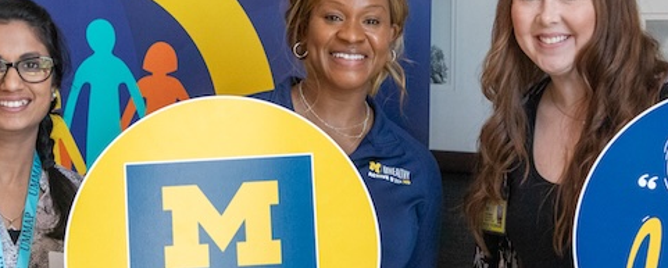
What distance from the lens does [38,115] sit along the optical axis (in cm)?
176

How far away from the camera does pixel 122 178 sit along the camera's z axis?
5.37 feet

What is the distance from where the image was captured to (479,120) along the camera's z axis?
251 centimetres

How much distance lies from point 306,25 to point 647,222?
2.50 ft

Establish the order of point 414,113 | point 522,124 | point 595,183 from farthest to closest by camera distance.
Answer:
point 414,113
point 522,124
point 595,183

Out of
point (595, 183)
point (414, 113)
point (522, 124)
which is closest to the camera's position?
point (595, 183)

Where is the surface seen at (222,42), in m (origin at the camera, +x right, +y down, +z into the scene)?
(-0.25, -0.21, 2.51)

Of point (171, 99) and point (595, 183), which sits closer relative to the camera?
point (595, 183)

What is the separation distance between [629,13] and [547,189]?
323 millimetres

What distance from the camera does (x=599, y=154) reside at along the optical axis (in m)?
1.70

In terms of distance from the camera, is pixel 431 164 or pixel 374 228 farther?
pixel 431 164

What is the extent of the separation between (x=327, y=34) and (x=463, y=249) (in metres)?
0.73

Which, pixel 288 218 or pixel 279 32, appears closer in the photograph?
pixel 288 218

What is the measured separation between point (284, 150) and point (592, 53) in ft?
1.79

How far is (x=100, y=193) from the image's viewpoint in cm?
163

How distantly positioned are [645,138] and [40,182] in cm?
96

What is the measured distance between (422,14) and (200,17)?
0.51 metres

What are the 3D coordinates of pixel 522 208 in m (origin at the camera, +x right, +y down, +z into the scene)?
(0.32, 0.13, 1.86)

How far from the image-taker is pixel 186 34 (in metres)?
2.51

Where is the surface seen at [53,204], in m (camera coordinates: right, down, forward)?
(-0.46, 0.12, 1.81)

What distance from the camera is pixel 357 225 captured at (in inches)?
65.4

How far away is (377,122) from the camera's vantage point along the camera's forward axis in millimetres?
2049

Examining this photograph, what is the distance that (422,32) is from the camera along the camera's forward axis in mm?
2406
